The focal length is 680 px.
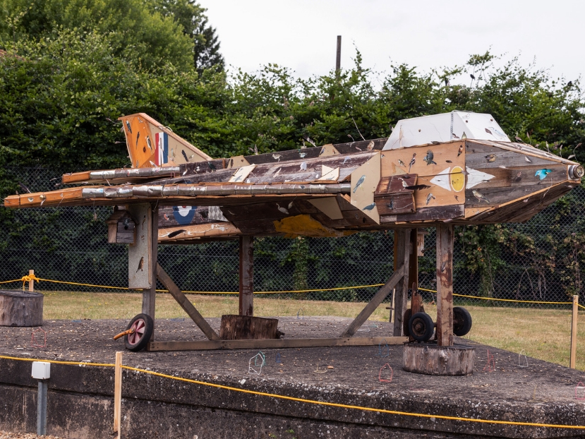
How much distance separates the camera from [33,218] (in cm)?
1528

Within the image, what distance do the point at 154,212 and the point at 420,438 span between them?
12.7ft

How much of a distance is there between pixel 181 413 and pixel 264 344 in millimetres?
2266

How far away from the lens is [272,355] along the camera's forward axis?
738 centimetres

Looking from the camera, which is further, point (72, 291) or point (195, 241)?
point (72, 291)

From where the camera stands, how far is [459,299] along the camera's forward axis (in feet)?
50.0

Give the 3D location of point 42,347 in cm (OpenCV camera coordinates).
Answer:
(-263, 135, 724)

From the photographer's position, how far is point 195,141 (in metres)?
16.0

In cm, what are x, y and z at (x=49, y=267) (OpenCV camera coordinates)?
(-540, 107, 1524)

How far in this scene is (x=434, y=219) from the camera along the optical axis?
6.34 metres

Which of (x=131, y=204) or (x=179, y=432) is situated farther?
(x=131, y=204)

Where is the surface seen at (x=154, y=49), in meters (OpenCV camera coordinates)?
(-6.18, -7.61, 30.60)

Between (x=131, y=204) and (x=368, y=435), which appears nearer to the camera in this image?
(x=368, y=435)

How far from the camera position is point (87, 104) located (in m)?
15.5

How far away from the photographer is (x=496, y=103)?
16.7 m

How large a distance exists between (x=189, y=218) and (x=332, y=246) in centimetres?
638

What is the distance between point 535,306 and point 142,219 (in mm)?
10616

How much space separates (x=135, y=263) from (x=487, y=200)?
375 centimetres

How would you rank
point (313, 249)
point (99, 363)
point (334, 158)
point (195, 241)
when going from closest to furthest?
point (99, 363), point (334, 158), point (195, 241), point (313, 249)

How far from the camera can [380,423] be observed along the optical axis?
5.11 metres

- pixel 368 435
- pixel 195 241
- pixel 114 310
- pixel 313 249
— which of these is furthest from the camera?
pixel 313 249

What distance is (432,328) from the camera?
24.9 ft

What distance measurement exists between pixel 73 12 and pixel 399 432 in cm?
2413
